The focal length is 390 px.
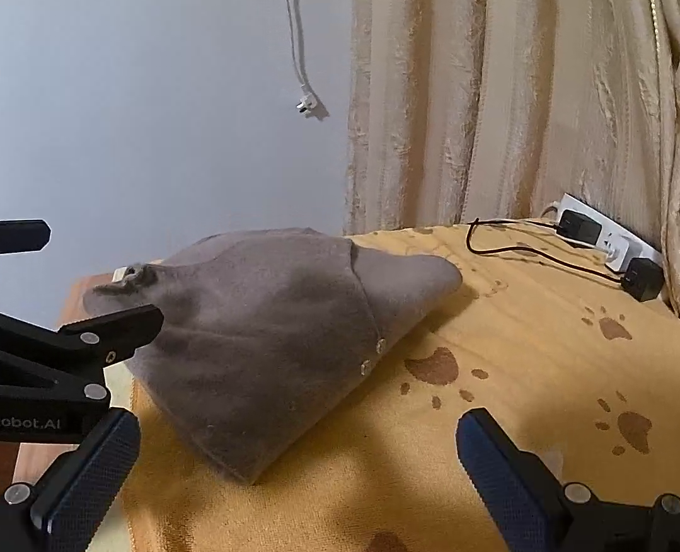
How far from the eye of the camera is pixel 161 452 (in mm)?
199

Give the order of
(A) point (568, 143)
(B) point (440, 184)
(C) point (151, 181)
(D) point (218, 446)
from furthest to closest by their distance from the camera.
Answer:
(C) point (151, 181)
(B) point (440, 184)
(A) point (568, 143)
(D) point (218, 446)

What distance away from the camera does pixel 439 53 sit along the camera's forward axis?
2.167 feet

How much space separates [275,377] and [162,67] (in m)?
0.888

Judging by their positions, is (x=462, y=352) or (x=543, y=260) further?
(x=543, y=260)

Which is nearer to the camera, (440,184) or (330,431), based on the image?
(330,431)

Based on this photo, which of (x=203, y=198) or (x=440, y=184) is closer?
(x=440, y=184)

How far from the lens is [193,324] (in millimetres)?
241

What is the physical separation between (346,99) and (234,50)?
1.044 feet

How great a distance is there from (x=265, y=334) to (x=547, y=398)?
0.213 meters

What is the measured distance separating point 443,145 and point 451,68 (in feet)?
0.514

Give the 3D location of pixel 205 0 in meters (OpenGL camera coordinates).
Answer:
(-0.299, 0.672, -0.718)

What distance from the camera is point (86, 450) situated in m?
0.072

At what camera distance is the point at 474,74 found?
58.5 centimetres

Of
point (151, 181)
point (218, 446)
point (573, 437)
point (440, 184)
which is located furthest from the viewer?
point (151, 181)

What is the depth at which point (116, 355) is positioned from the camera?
12.3cm

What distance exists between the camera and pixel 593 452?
20.8 centimetres

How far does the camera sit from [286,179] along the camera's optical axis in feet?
3.401

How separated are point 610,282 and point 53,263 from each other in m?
1.300

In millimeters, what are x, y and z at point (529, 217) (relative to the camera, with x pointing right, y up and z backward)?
(351, 111, -652)

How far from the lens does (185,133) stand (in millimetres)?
884

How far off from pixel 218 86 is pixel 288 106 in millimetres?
189

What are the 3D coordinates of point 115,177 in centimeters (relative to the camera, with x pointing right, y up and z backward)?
(-58.1, 26.9, -87.2)
